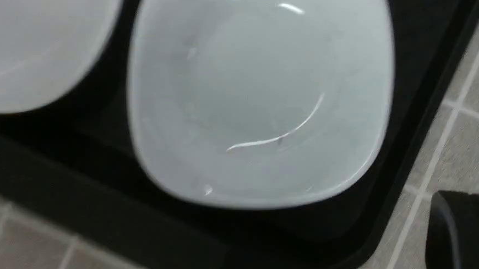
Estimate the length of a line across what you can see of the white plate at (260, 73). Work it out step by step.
True span ≈ 12.4 cm
Edges: (129, 69), (392, 80)
Span in pixels = √((392 − 129)² + (80 − 69)²) = 263 px
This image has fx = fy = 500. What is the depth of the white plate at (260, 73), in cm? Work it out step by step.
Distance from the camera = focal length × true span / span in pixels = 500 × 12.4 / 263 = 23.6 cm
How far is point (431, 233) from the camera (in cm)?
10.6
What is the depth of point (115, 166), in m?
0.250
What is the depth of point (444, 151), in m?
0.261
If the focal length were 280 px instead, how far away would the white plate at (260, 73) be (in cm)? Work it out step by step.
Distance from the camera = focal length × true span / span in pixels = 280 × 12.4 / 263 = 13.2 cm
